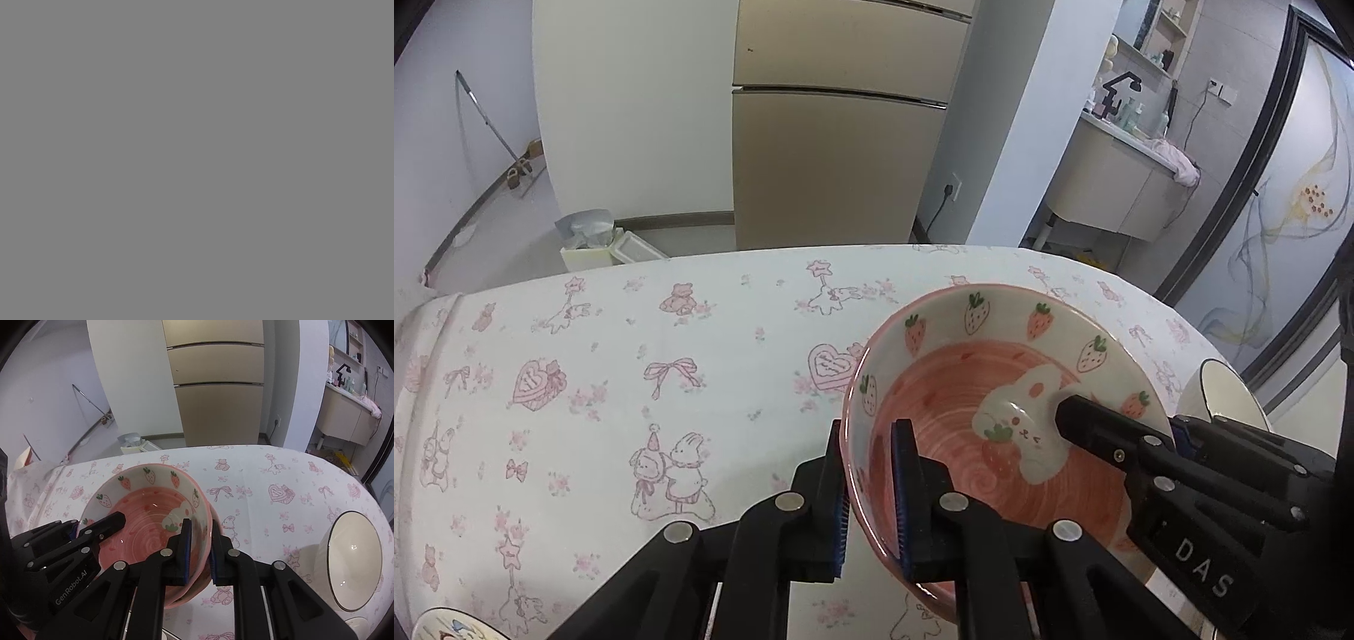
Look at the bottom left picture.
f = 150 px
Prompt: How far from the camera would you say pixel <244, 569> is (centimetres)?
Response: 6.4 centimetres

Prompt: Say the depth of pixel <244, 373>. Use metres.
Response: 0.630 metres

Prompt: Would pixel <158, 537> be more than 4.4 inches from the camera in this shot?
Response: yes

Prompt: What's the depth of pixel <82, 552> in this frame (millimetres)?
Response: 70 millimetres

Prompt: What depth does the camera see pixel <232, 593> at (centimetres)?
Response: 13.0 centimetres

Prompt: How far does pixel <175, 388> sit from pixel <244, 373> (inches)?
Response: 15.8 inches

